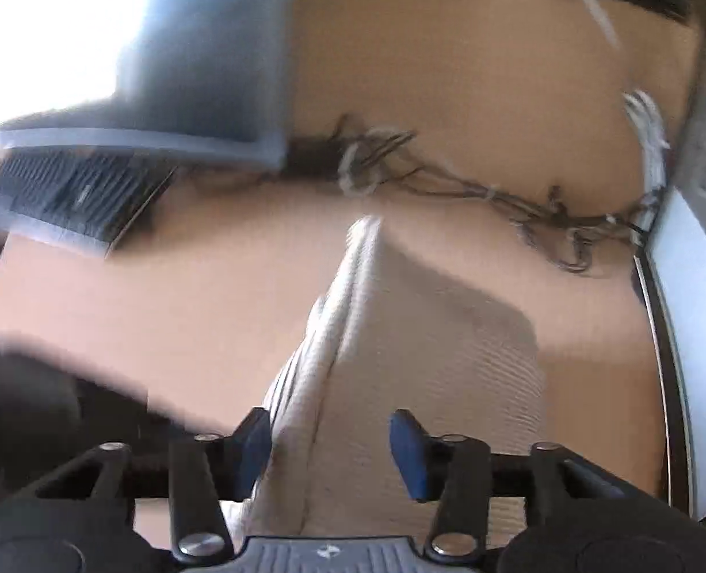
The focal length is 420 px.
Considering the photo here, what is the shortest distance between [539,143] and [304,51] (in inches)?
11.97

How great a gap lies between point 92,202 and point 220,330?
268mm

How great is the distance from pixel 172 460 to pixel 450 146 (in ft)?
1.594

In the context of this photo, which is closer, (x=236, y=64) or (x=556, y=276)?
(x=236, y=64)

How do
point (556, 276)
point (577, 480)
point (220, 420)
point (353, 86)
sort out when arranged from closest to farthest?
point (577, 480), point (220, 420), point (556, 276), point (353, 86)

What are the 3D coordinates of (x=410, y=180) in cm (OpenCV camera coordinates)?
(7.1, -13.0, 51.3)

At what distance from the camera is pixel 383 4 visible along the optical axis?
1.365 ft

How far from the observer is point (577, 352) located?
12.62 inches

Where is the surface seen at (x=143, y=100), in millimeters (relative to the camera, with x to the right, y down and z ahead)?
(-216, -202, 385)

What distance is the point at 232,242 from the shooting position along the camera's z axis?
42.3 centimetres

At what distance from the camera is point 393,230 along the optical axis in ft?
1.472

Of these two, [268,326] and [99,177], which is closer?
[268,326]

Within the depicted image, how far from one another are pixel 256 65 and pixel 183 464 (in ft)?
1.116

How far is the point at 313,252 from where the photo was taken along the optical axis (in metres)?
0.413

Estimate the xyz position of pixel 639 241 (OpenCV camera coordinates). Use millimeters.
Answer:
(340, -59, 425)

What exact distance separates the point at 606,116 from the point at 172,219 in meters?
0.511

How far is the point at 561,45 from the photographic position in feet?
1.219

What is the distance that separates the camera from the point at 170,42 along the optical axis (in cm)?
34.1

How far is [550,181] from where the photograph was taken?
47.0cm

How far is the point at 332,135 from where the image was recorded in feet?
1.743

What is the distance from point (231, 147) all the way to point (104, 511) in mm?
367

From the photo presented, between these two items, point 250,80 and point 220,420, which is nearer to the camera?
point 220,420

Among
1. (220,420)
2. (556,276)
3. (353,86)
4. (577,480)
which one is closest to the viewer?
(577,480)
